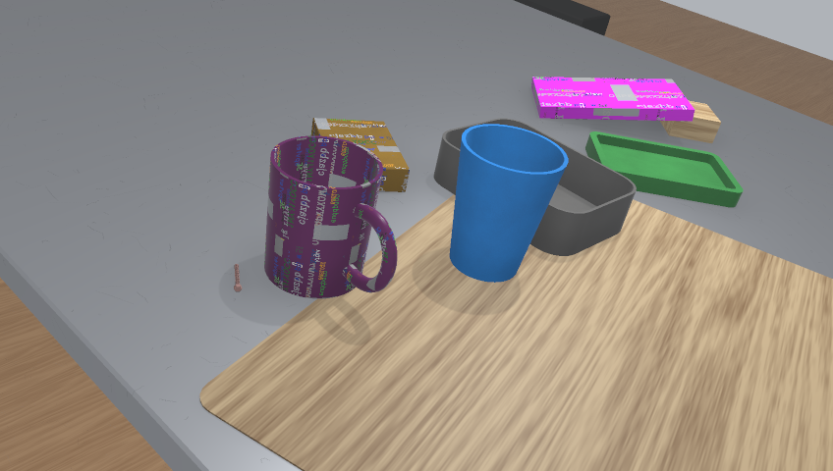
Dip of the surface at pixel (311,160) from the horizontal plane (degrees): 89
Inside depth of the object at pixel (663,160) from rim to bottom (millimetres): 10
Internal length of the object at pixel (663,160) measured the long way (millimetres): 135
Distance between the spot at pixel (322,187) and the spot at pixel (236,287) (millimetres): 99
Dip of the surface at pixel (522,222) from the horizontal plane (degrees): 83
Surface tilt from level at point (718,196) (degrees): 90
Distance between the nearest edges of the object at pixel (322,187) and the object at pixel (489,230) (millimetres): 62
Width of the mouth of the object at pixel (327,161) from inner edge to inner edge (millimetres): 70
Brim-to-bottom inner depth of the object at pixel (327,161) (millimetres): 83
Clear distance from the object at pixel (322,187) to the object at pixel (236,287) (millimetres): 18
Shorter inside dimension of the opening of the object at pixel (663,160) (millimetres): 81
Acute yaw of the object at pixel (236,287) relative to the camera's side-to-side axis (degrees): 76
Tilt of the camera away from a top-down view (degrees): 58
